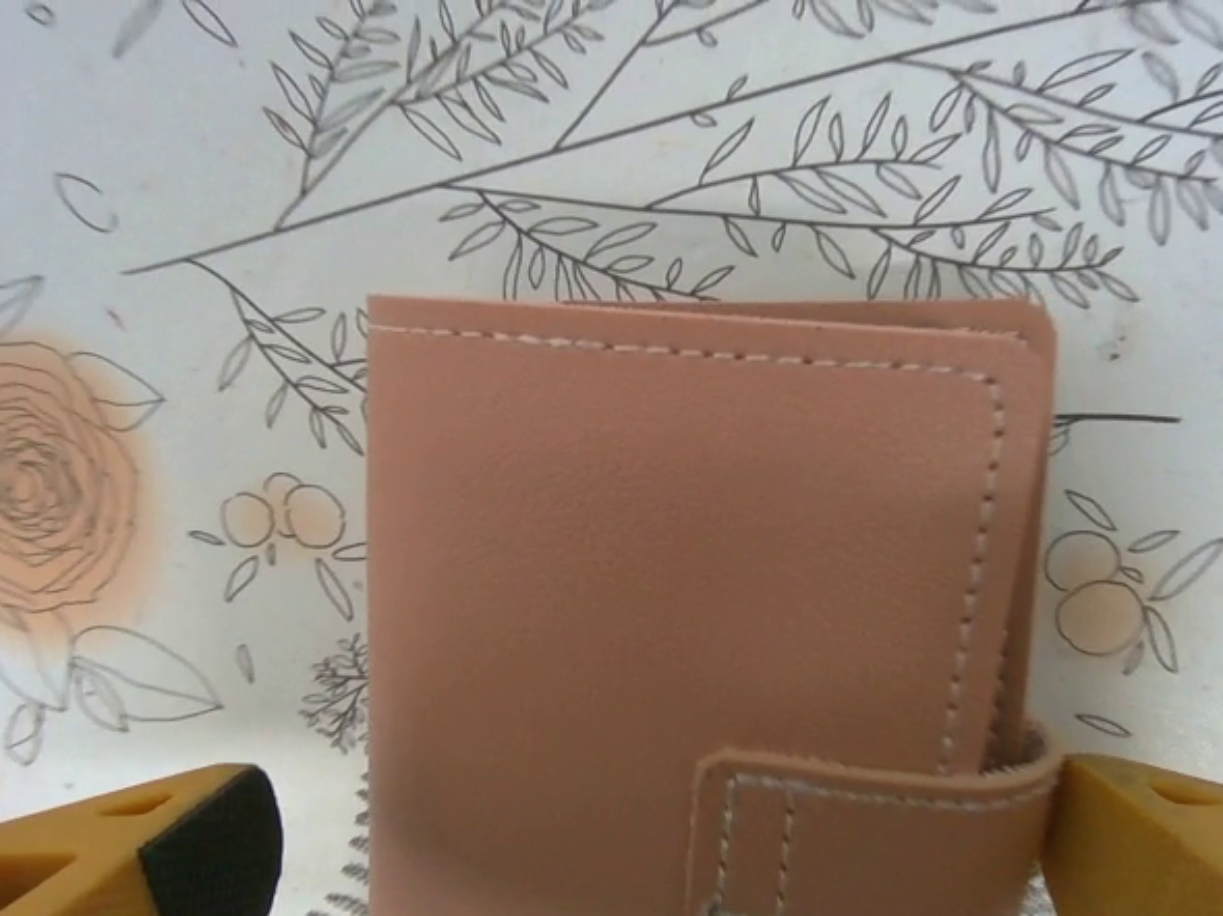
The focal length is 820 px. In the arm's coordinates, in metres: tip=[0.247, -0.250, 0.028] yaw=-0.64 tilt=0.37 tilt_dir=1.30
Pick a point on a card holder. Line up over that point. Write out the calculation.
Card holder: at (689, 624)
Going straight down, the gripper lands at: (654, 801)
Gap right in the picture: about 0.005 m
Gap up in the picture: about 0.024 m
Picture right, in the arm's axes = (cos(yaw), sin(yaw)) = (cos(-0.64), sin(-0.64)) = (0.802, -0.597)
Picture up, in the arm's axes = (-sin(yaw), cos(yaw)) = (0.597, 0.802)
Move = gap right * picture right + gap up * picture up = 0.005 * (0.802, -0.597) + 0.024 * (0.597, 0.802) = (0.018, 0.016) m
Goal = tip + move = (0.247, -0.250) + (0.018, 0.016) = (0.265, -0.234) m
Distance to move = sqrt(0.018^2 + 0.016^2) = 0.024 m
Already lined up (within 0.02 m)? 0.024 >= 0.02, so no
